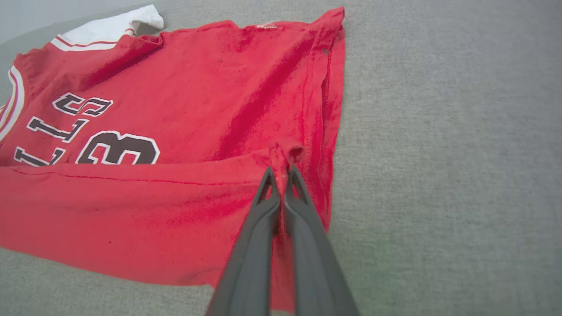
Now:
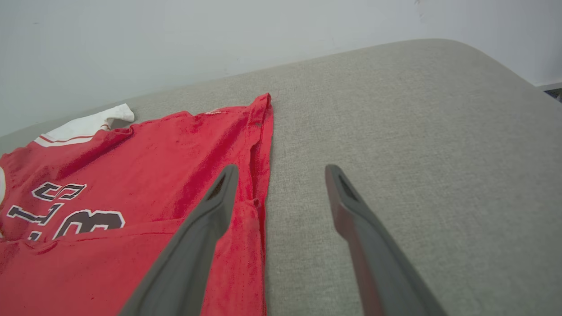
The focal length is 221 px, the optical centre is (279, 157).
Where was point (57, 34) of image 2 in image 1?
out of view
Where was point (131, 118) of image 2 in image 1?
[160, 24]
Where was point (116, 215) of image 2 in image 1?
[149, 143]
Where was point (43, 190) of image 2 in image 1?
[65, 102]
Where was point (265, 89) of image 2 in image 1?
[331, 4]
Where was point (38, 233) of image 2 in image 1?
[63, 151]
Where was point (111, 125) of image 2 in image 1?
[137, 30]
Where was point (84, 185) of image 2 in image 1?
[110, 101]
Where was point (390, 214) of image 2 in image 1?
[494, 197]
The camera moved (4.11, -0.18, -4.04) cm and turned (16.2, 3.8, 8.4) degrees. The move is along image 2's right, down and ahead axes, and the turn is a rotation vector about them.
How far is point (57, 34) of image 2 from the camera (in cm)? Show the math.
Same point in image 1: out of view, so can't triangulate
Depth by eye ≈ 47.3 cm
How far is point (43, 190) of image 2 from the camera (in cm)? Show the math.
Same point in image 1: (65, 102)
Lens distortion: too large to triangulate
Depth by eye ≈ 25.1 cm
